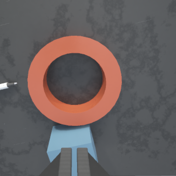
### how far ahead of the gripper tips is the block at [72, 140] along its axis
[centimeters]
~8.7 cm

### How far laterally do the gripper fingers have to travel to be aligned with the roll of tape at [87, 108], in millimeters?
17 mm right

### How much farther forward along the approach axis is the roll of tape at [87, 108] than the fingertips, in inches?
~4.4 in

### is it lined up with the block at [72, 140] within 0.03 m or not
no

